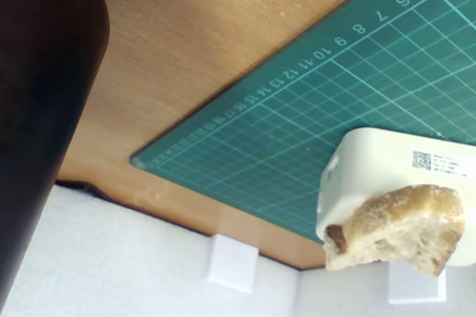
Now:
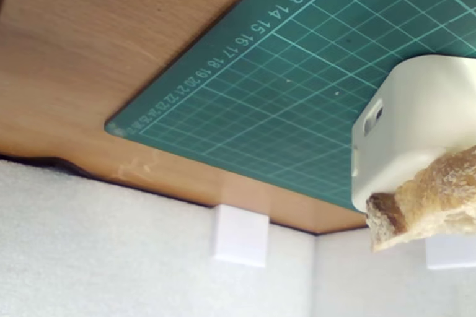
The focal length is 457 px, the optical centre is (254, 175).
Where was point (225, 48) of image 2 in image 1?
[226, 111]
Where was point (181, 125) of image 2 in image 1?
[190, 163]
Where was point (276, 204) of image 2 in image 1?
[266, 238]
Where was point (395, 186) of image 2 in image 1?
[342, 220]
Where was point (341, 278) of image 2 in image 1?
[318, 309]
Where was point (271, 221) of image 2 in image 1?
[260, 253]
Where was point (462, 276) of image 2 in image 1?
[416, 310]
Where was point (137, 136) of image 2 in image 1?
[154, 169]
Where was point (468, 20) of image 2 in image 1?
[392, 107]
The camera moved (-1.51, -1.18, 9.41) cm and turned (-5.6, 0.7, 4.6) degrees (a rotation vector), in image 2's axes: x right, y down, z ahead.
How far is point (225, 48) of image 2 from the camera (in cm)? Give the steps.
Match in image 1: (226, 111)
Lens distortion: small
Corrected for the turn = (226, 111) rotated by (5.6, -0.7, -4.6) degrees = (213, 67)
Disparity in y = 67 - 48 = 19 px
Pixels from centre = 67 - 175 = -108 px
Depth = (focal length * move down - pixels from centre * move ahead) / disparity = (457 * (-1.18) - (-108) * 9.41) / 19 = (-539.26 - (-1016.28)) / 19 = 477.02 / 19 = 25.1 cm
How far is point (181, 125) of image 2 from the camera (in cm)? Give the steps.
Match in image 1: (190, 163)
Lens distortion: small
Corrected for the turn = (190, 163) rotated by (5.6, -0.7, -4.6) degrees = (181, 123)
Disparity in y = 123 - 125 = -2 px, too small to triangulate
Depth by eye ≈ 35.6 cm
